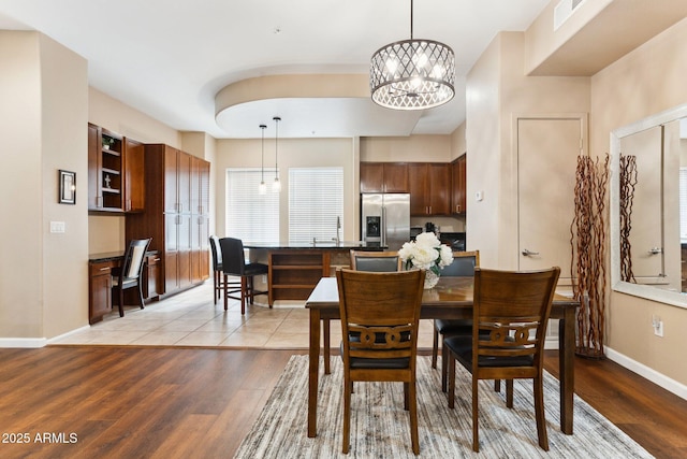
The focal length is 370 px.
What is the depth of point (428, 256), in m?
2.244
